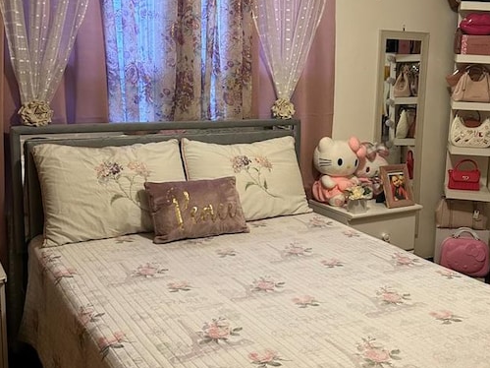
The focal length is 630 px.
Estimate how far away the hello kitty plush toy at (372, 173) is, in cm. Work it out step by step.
Endpoints: (378, 144), (372, 197)
Physical size: about 30.9 cm
Apparent size = sqrt((378 - 372)^2 + (197 - 144)^2) = 53 px
Distance = focal length * physical size / apparent size = 630 * 30.9 / 53 = 367.3 cm
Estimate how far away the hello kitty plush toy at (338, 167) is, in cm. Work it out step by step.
Endpoints: (338, 140), (338, 207)
Physical size: about 37.5 cm
Apparent size = 207 - 140 = 67 px
Distance = focal length * physical size / apparent size = 630 * 37.5 / 67 = 352.6 cm
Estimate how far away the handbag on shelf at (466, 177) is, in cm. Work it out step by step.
Endpoints: (447, 174), (481, 174)
Physical size: about 21.8 cm
Apparent size = 481 - 447 = 34 px
Distance = focal length * physical size / apparent size = 630 * 21.8 / 34 = 403.9 cm
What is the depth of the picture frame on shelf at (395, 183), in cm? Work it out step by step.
Endpoints: (393, 164), (400, 207)
Physical size: about 24.7 cm
Apparent size = sqrt((400 - 393)^2 + (207 - 164)^2) = 44 px
Distance = focal length * physical size / apparent size = 630 * 24.7 / 44 = 353.7 cm
